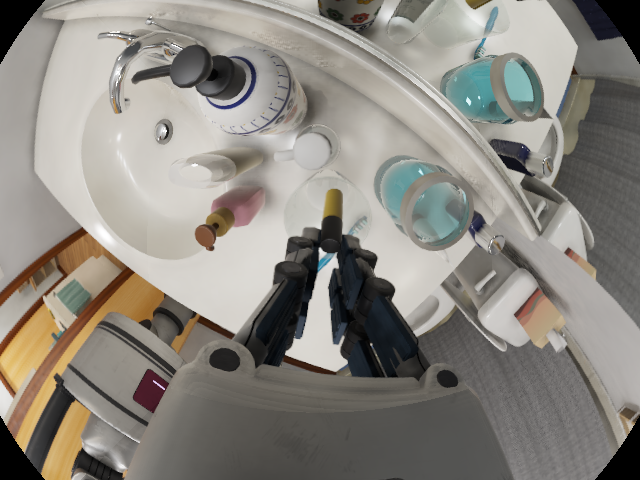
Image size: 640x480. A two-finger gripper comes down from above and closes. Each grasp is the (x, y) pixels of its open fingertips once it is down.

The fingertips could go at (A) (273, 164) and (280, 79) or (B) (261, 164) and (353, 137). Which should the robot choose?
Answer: B

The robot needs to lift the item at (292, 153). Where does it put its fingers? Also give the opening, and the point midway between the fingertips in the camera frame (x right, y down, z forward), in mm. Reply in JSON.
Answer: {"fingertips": [[304, 177], [308, 118]], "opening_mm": 44, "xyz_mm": [-10, -65, 147]}

